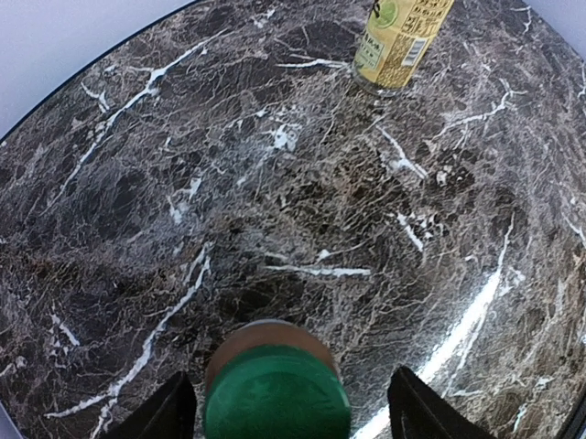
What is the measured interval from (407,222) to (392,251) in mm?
32

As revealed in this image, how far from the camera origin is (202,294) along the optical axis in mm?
238

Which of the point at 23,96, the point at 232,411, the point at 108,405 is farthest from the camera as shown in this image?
the point at 23,96

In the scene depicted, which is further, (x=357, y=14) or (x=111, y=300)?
(x=357, y=14)

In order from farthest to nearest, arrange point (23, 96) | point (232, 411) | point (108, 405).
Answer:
point (23, 96)
point (108, 405)
point (232, 411)

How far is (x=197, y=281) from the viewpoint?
0.791ft

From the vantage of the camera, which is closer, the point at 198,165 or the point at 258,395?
the point at 258,395

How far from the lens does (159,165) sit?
26.7cm

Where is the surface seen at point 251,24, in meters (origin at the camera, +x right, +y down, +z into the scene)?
(-0.041, -0.238, 0.328)

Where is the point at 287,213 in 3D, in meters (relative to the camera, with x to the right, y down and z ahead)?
(0.001, -0.006, 0.262)

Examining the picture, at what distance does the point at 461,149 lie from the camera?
294 mm

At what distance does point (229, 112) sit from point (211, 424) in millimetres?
272

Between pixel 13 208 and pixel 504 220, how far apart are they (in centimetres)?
51.7

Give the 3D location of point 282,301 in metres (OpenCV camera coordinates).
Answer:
(-0.002, 0.063, 0.241)

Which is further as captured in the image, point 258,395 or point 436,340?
point 436,340

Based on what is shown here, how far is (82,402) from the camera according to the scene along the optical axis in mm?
202

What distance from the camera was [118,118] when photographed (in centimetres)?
28.0

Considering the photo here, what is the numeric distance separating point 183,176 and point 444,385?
11.67 inches

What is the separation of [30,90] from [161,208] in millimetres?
260

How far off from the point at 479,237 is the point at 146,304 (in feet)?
1.009

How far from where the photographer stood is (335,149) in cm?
28.2

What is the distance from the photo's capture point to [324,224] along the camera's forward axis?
0.261m

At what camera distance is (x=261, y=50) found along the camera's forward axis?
0.314 metres
